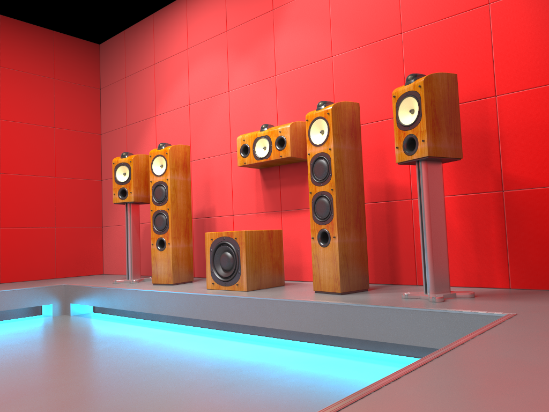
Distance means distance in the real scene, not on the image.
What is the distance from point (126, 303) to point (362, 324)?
1.88m

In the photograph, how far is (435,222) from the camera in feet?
7.23

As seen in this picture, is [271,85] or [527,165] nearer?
[527,165]

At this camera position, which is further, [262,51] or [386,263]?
[262,51]

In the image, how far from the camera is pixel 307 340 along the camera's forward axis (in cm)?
252

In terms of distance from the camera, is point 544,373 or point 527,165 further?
point 527,165

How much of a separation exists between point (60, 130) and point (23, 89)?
0.49m

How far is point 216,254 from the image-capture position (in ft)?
9.76

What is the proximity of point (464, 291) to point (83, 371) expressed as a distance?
186cm

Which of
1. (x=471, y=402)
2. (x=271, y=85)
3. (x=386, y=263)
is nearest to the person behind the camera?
(x=471, y=402)

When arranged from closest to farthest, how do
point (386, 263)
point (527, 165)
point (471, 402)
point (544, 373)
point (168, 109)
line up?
point (471, 402) → point (544, 373) → point (527, 165) → point (386, 263) → point (168, 109)

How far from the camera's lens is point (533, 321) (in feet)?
5.13

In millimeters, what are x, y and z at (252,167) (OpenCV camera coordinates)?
(-164, -282, 3497)

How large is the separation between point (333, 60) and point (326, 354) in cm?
191

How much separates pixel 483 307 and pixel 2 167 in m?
4.22

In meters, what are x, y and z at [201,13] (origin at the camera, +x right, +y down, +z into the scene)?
(-0.62, -1.65, 4.08)

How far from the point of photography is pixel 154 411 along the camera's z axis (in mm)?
1573

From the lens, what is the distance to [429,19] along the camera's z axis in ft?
8.99

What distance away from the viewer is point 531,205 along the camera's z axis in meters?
2.37

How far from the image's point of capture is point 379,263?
9.54ft

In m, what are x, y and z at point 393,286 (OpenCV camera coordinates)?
(0.69, 0.47, 2.77)

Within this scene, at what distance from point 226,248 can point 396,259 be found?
1.03 metres

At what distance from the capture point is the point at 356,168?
260 cm
